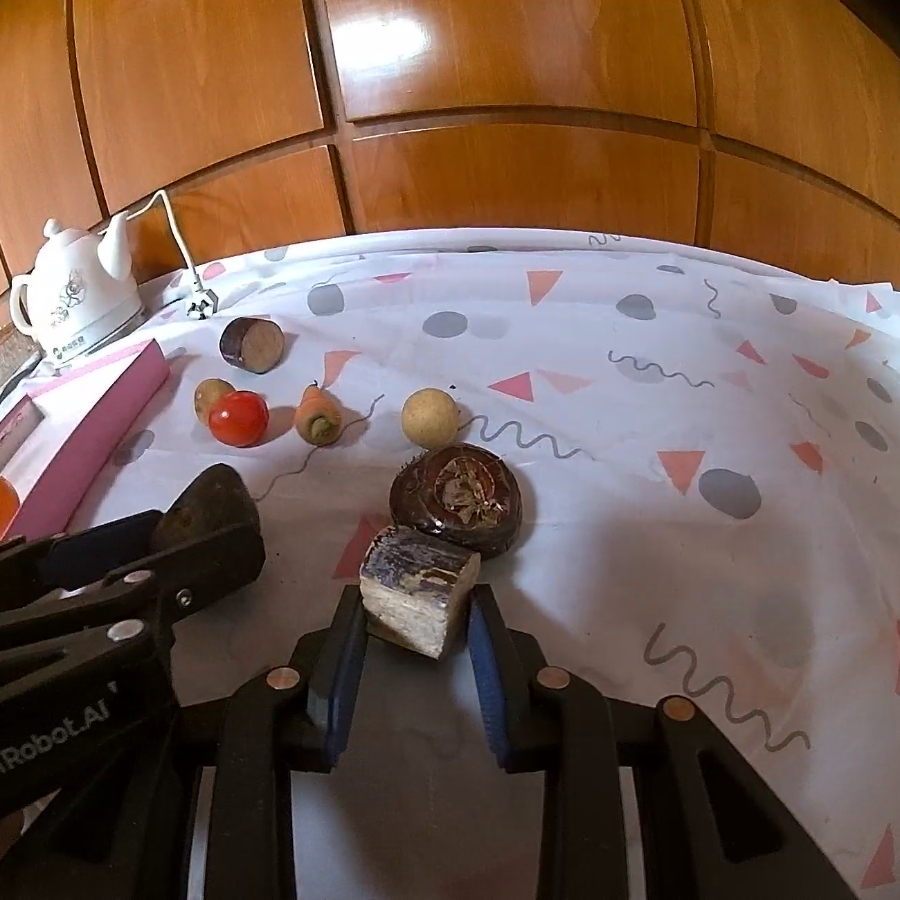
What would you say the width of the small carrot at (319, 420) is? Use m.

Just about 0.024 m.

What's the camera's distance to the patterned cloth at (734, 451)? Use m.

About 0.159 m from the camera.

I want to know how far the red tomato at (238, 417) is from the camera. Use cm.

Its depth is about 19.0 cm.

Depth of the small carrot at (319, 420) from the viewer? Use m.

I'd estimate 0.183 m.

